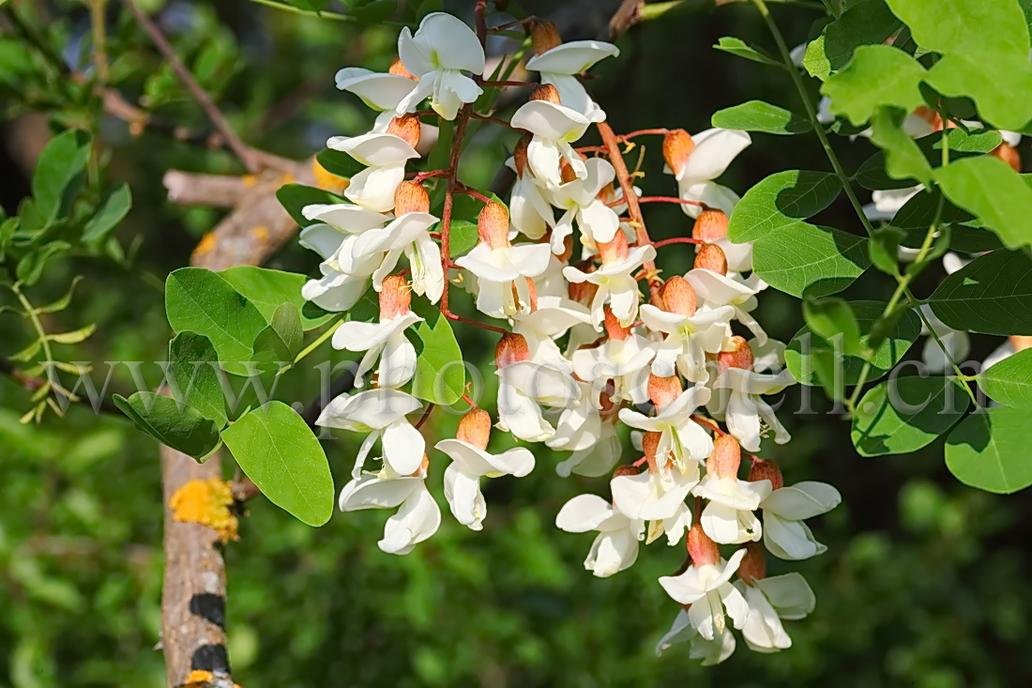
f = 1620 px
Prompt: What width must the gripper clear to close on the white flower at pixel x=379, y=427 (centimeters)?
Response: 1.8 centimetres

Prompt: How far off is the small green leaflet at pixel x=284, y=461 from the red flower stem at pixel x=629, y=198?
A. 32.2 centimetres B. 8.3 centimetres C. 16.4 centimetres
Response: B

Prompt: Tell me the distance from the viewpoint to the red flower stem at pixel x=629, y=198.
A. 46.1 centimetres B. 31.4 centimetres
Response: B

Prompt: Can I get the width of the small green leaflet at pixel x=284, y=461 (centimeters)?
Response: 1.4 centimetres

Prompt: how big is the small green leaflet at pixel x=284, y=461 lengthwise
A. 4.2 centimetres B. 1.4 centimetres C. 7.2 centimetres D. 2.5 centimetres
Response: D

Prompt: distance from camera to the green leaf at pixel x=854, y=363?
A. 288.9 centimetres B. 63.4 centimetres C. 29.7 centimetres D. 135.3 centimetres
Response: C

